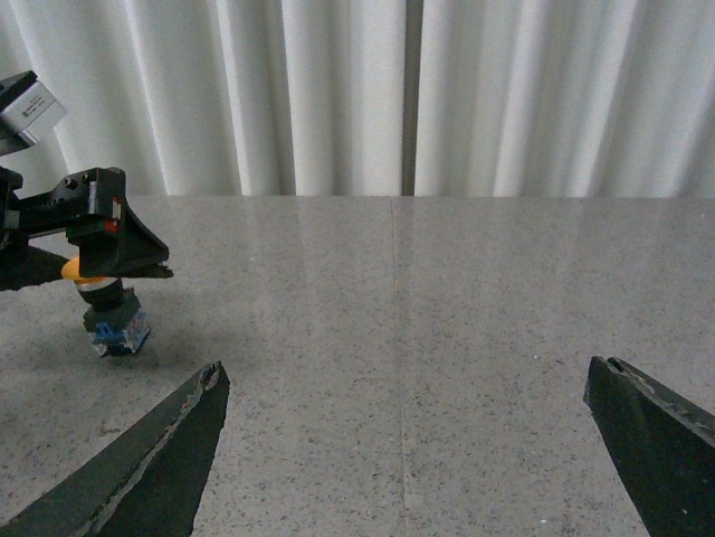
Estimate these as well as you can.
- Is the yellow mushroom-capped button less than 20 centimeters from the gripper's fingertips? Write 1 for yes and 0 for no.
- 0
